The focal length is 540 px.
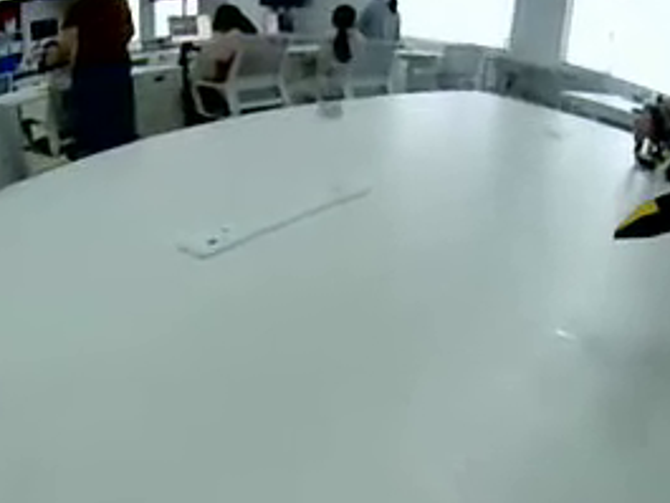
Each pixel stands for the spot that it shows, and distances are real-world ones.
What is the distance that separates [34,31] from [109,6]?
3389mm

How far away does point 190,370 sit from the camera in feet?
1.34

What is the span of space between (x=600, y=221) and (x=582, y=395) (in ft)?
1.60

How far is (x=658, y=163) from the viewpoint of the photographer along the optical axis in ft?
4.37

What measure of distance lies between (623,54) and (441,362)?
5400 millimetres

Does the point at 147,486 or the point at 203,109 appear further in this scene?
the point at 203,109

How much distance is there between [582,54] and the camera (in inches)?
190.66

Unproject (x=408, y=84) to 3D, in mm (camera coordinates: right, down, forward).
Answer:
(691, -1738, 5301)

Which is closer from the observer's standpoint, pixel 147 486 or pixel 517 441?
pixel 147 486

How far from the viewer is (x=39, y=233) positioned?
0.69 m

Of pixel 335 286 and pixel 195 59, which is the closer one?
pixel 335 286

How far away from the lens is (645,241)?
73.7 cm

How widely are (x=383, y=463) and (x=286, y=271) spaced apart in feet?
0.91

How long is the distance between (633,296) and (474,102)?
139.6 centimetres

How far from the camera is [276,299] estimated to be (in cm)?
51.0

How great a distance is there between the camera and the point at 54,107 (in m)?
2.90

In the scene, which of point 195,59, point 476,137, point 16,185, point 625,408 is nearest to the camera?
point 625,408

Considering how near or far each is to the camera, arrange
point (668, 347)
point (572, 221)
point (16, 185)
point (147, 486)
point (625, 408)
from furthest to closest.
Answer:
point (16, 185)
point (572, 221)
point (668, 347)
point (625, 408)
point (147, 486)

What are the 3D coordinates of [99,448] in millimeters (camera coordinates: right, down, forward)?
(-165, 125, 328)

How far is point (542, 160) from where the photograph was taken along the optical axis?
110.9 cm

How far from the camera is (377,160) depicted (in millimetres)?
975

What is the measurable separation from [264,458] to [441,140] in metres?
0.97

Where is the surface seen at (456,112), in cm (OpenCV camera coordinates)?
(34.6, -43.2, 155.9)
